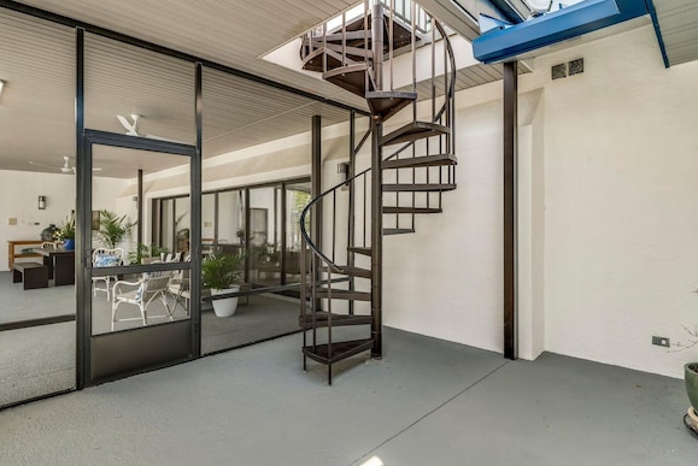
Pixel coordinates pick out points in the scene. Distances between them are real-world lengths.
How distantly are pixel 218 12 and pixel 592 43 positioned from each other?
343 cm

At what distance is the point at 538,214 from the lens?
12.6ft

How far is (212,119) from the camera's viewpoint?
5.73 m

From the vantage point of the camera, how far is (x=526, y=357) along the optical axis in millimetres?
3764

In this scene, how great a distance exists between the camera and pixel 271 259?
674 cm

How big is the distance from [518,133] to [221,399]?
369cm

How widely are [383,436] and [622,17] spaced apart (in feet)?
11.4

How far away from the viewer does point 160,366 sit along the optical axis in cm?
351

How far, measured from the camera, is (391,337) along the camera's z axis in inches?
180

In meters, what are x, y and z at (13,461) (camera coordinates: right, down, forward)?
(-1.91, 1.31, 2.16)

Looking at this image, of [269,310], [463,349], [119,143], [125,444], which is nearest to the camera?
[125,444]

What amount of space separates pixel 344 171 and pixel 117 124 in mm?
3826

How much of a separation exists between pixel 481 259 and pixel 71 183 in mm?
11882

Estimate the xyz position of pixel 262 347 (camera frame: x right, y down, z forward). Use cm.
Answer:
(-97, 128, 418)

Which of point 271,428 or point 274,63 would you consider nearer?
point 271,428

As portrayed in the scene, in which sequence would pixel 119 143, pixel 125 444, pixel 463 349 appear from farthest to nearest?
1. pixel 463 349
2. pixel 119 143
3. pixel 125 444

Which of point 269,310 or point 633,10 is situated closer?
point 633,10

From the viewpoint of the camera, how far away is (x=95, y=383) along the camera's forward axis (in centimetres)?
313

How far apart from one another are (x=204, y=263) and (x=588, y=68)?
5.20 m

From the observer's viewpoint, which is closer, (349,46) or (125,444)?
(125,444)

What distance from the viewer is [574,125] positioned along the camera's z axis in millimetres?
3700

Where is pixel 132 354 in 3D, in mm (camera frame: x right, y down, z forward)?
(-1927, 1081, 3343)

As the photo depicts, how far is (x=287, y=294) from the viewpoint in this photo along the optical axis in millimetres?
6774
